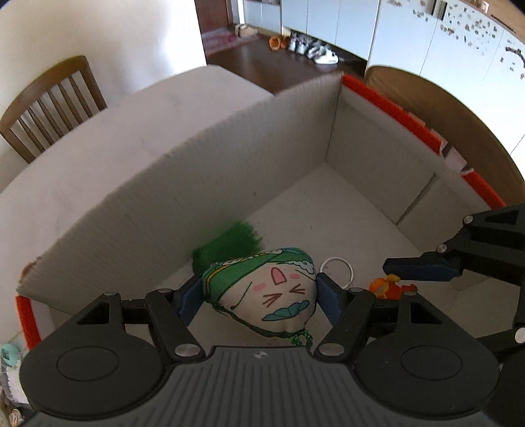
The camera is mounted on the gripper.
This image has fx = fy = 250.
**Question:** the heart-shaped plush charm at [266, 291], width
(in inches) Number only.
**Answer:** 2.2

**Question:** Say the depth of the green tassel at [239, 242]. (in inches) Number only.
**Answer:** 7.9

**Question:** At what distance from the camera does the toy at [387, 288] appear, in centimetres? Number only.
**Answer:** 13.8

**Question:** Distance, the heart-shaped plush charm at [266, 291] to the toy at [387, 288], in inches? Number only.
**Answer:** 3.2

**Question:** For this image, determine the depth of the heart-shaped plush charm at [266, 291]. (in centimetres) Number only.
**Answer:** 12.0

